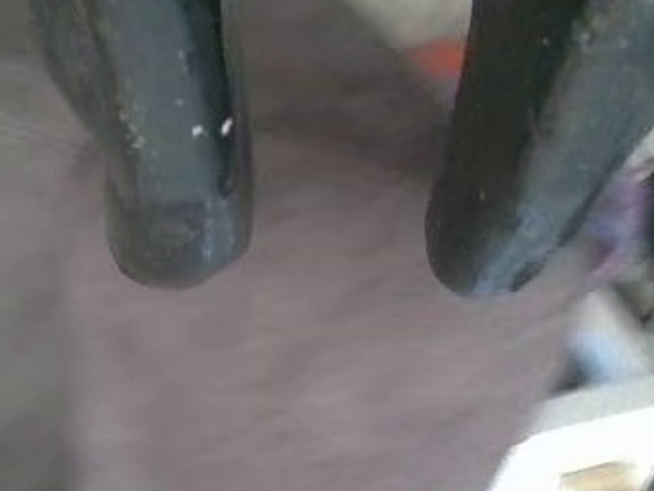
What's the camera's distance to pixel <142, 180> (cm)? 7.1 centimeters
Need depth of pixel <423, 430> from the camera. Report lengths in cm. 37.7 centimeters
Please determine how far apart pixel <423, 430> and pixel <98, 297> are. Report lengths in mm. 175 millimeters
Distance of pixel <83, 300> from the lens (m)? 0.376 meters
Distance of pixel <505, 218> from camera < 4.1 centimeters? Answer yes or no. no
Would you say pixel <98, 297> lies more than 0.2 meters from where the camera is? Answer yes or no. yes
